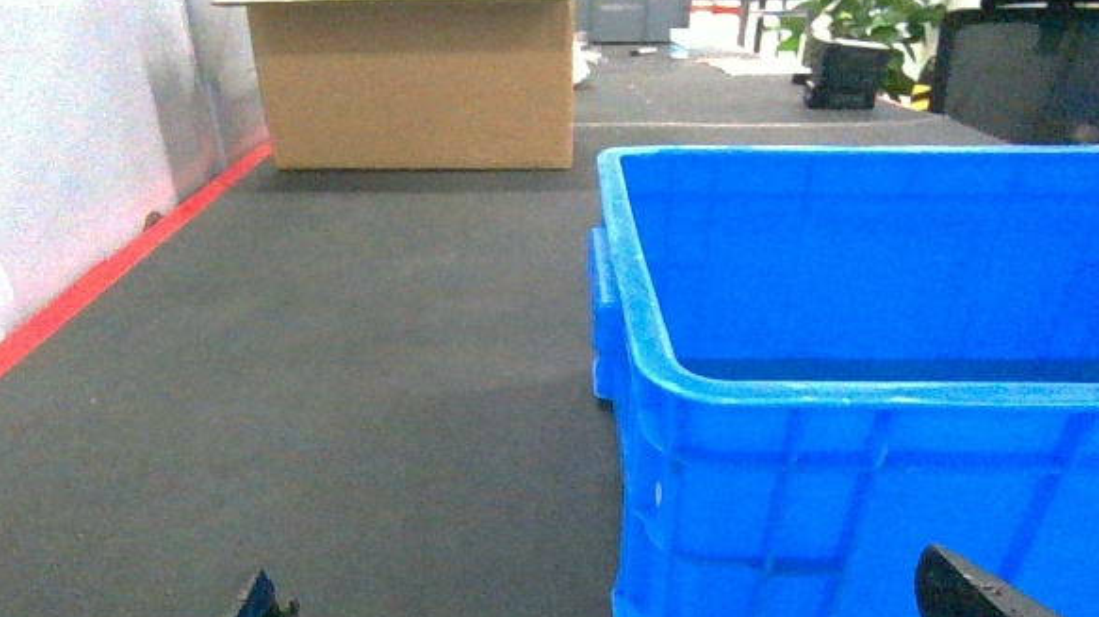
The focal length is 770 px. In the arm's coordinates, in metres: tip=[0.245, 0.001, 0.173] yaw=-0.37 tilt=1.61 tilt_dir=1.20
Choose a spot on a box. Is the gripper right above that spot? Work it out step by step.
Box: pixel (966, 436)
Spot straight below the gripper: below the picture
Gap right in the picture ~ 0.133 m
Gap up in the picture ~ 0.136 m
Picture right, in the arm's axes = (cos(yaw), sin(yaw)) = (cos(-0.37), sin(-0.37)) = (0.932, -0.362)
Picture up, in the arm's axes = (-sin(yaw), cos(yaw)) = (0.362, 0.932)
Move = gap right * picture right + gap up * picture up = 0.133 * (0.932, -0.362) + 0.136 * (0.362, 0.932) = (0.173, 0.079) m
Goal = tip + move = (0.245, 0.001) + (0.173, 0.079) = (0.418, 0.080) m
Length of the move = sqrt(0.173**2 + 0.079**2) = 0.190 m
Lined up (within 0.02 m)? 0.190 >= 0.02, so no
